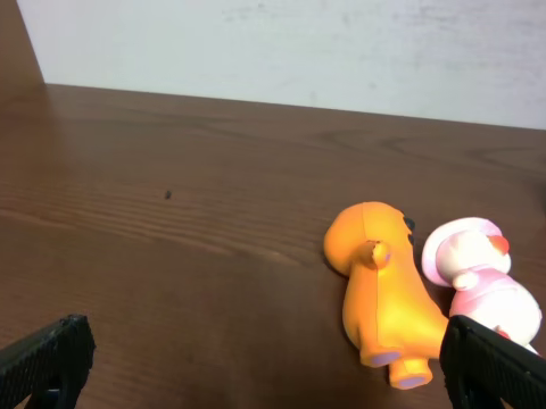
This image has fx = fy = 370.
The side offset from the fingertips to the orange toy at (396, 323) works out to 0.08 m to the right.
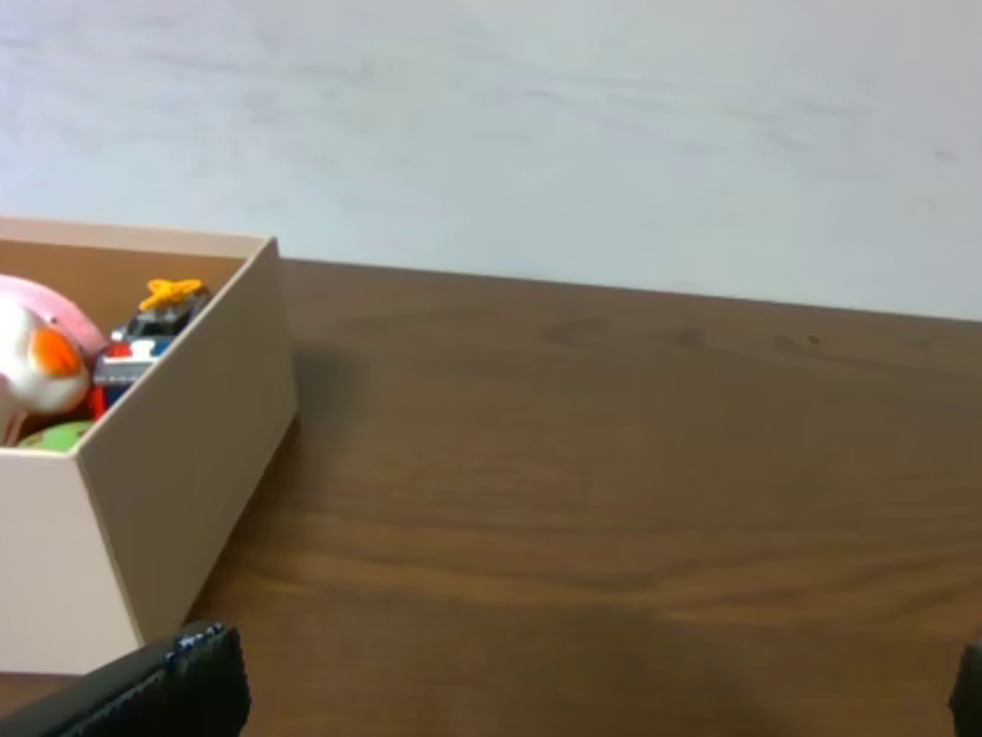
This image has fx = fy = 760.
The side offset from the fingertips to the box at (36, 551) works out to 0.18 m to the left.
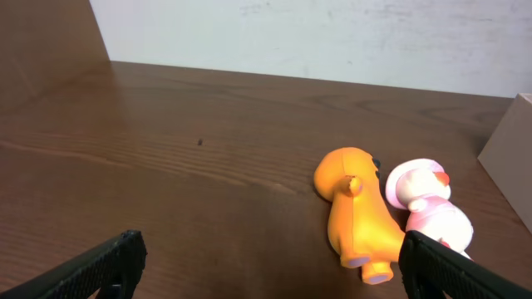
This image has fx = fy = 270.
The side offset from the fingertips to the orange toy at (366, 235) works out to 0.08 m to the right.
